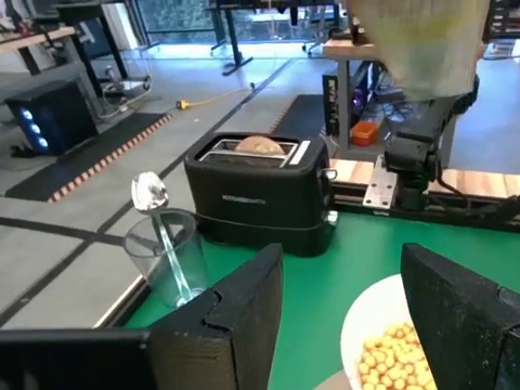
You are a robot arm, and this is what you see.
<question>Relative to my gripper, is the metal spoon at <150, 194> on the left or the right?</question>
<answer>left</answer>
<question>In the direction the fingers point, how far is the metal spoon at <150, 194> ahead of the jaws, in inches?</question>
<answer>13.2</answer>
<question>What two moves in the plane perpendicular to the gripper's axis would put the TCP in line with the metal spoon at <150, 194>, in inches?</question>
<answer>8.8 left, 3.8 down</answer>
